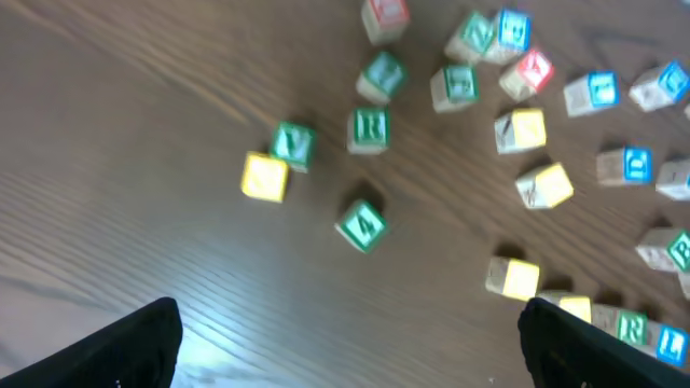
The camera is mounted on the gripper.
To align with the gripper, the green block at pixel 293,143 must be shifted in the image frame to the right.
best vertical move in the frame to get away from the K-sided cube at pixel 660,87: down
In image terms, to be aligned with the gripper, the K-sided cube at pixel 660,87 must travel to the left.
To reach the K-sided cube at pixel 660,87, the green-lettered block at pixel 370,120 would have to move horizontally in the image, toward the right.
